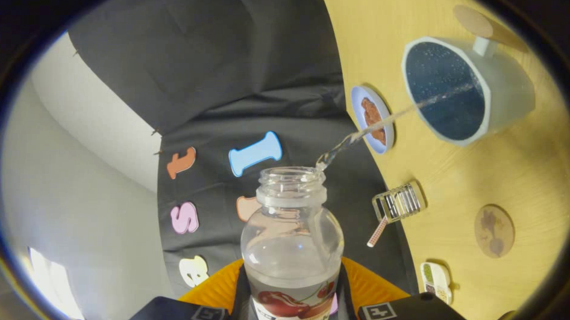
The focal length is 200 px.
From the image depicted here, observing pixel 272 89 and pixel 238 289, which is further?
pixel 272 89

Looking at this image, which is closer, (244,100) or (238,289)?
(238,289)

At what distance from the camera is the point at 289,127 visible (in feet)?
3.432

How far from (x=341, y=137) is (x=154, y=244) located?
2409 mm

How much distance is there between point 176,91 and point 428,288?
160.5cm

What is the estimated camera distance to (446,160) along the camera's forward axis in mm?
252

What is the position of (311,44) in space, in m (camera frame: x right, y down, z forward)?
(0.131, -0.738, 0.899)

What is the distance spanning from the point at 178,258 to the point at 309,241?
1.243m

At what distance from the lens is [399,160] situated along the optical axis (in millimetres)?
441

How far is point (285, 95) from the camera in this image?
1149mm

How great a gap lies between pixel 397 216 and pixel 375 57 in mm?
424

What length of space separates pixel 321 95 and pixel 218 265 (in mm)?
1218

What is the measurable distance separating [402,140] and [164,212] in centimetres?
141.0

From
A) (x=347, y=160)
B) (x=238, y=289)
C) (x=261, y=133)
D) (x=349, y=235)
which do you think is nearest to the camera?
(x=238, y=289)

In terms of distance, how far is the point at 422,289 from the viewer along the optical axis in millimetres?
359

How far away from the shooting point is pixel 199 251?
898 mm

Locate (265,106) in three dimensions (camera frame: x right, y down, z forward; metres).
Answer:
(-0.121, -0.380, 1.166)

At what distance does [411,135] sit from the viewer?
0.352 meters

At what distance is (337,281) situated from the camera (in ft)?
0.332

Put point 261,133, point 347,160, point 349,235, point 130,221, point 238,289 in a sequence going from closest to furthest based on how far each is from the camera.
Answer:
point 238,289, point 349,235, point 347,160, point 261,133, point 130,221

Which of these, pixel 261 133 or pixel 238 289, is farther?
pixel 261 133

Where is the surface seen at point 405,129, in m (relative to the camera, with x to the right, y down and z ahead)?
(0.258, -0.084, 0.370)

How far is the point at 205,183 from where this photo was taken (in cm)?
108.3
